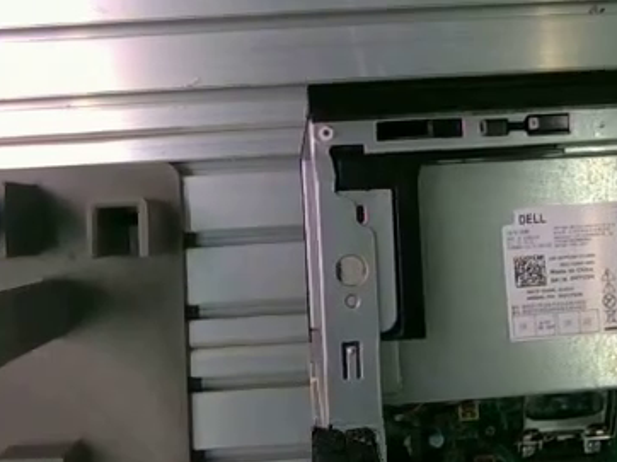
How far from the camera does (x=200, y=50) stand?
370 millimetres

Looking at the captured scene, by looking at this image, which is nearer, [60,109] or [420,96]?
[420,96]

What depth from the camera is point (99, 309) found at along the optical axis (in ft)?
1.204

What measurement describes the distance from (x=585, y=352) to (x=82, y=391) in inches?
10.35

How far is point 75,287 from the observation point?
14.42 inches

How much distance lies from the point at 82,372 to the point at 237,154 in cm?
14.5

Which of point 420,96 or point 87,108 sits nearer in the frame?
point 420,96

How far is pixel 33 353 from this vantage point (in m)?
0.367

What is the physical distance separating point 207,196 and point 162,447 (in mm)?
137

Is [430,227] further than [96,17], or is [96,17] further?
[96,17]

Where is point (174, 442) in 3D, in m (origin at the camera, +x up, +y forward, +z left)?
(-0.114, 0.370, 0.072)

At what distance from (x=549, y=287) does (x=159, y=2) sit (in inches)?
10.41

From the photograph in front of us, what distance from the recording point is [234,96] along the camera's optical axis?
0.371m

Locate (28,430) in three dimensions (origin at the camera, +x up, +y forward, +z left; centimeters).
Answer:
(-10.7, 36.7, 15.1)

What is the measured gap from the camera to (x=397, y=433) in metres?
0.358

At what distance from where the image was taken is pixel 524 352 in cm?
21.8

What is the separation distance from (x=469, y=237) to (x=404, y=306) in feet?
0.106

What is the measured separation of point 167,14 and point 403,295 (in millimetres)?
241

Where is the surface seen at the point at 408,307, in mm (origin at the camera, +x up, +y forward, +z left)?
(-23, 205, -30)

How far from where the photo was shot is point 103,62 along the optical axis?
0.369m

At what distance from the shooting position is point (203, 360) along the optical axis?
0.373 metres
